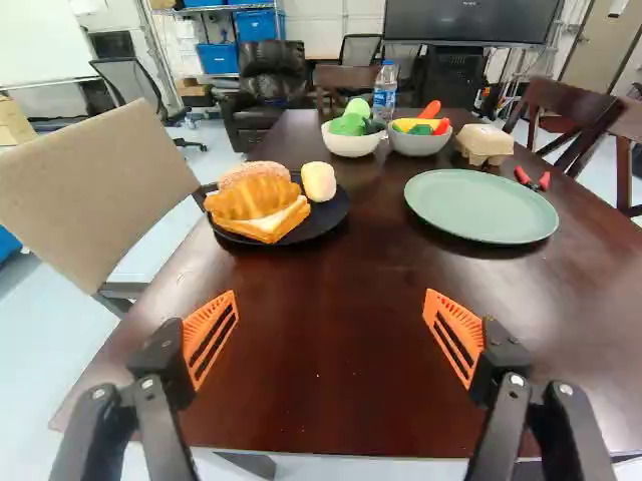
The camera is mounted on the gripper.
Does the empty plate at [482, 205] lie beyond 0.2 meters of the camera? Answer: Yes
Tell me the distance from the viewpoint to the surface at [261, 41]. Use metres. No need to be exact. Leave out the unit. Answer: 2.30
From the camera's point of view, which is nearer: the croissant at [252, 198] or the black plate at [330, 216]? Answer: croissant
Distance of the dark table at [331, 372] from the lens, in metres? No need to be exact. Leave out the unit. Answer: 0.23
Please report the distance between the lens and the carton at [484, 143]. Use metres. No need to be exact. Leave out the unit. Answer: 0.56
Tell me how far it is between the croissant at [252, 198] and the dark table at [331, 372]. Use metres. No need to be exact. Leave out the unit. Answer: 0.25
